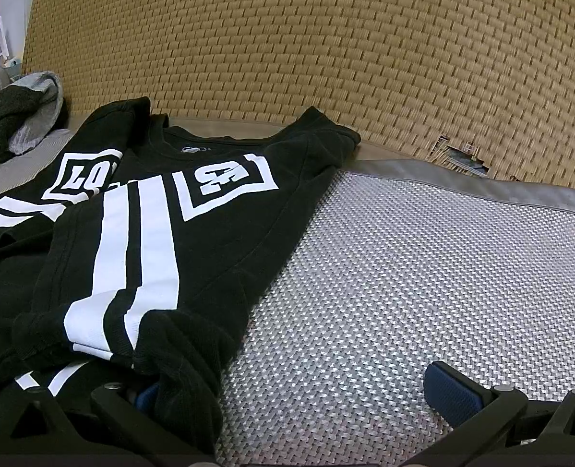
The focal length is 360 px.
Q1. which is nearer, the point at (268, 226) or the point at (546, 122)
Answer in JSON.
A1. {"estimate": "point at (268, 226)"}

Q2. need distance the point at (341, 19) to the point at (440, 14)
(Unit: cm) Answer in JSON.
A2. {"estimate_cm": 9.3}

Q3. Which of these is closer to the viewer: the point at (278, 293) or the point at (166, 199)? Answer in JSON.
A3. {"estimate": "point at (278, 293)"}

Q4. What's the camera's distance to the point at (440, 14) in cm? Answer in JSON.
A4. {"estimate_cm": 25.8}

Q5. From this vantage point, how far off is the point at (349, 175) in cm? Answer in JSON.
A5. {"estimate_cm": 28.2}

